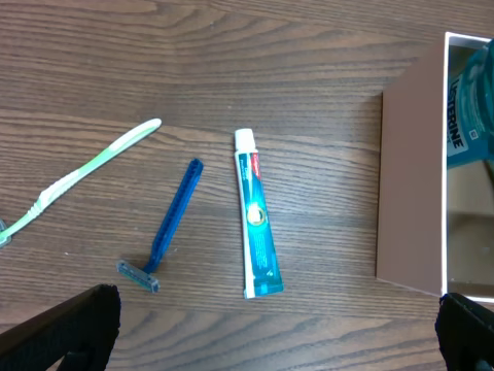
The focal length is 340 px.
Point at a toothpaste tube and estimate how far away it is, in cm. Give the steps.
Pixel: (260, 269)
Edge pixels: (253, 138), (264, 295)
Size in the image = √((264 − 253)² + (295 − 138)²) = 157 px
Actual size ≈ 13.4 cm
Depth = focal length × actual size / size in the image = 340 × 13.4 / 157 = 29.0 cm
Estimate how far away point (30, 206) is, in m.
0.28
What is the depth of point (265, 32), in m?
0.33
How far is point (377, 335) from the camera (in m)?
0.30
